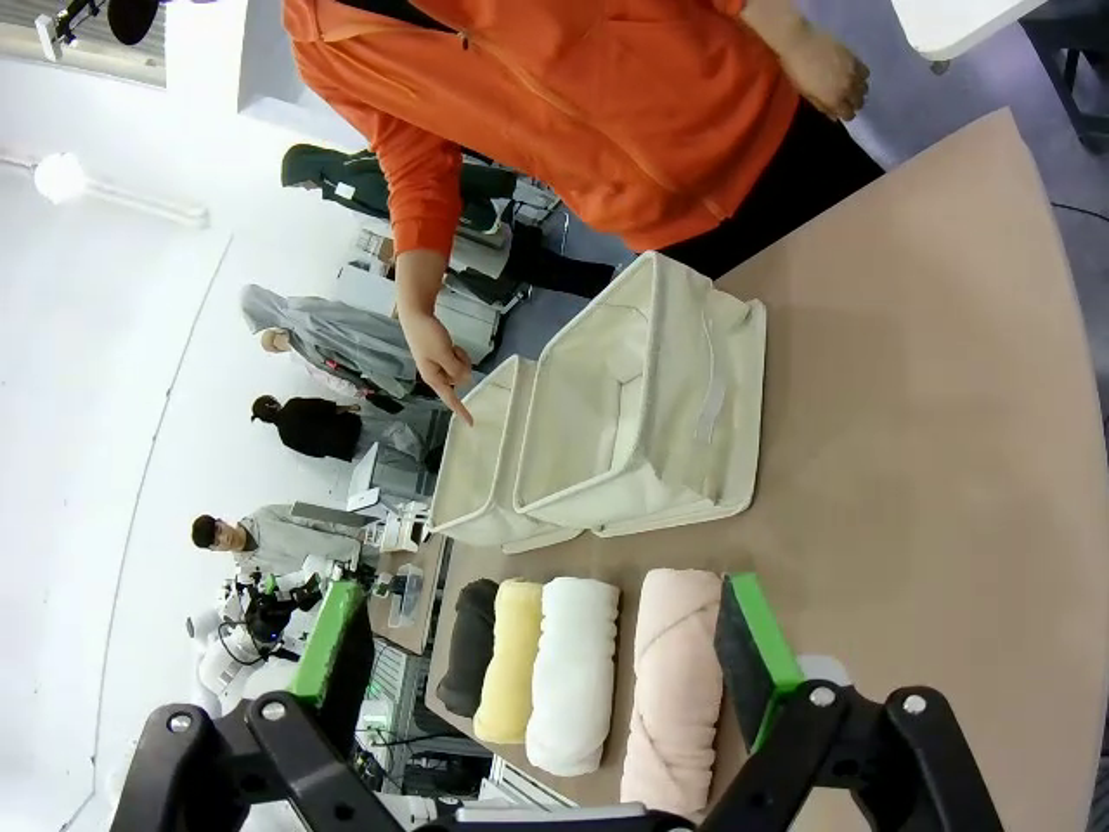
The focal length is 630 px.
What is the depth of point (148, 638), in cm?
403.9
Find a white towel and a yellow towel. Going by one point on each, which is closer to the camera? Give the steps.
White towel: at (572, 683), depth ~ 60.5 cm
Yellow towel: at (503, 715), depth ~ 72.3 cm
Comparison: 60.5 < 72.3
Answer: white towel
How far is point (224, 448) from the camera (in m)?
4.945
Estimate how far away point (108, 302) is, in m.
4.668
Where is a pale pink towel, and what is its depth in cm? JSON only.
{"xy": [680, 683], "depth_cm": 47.4}
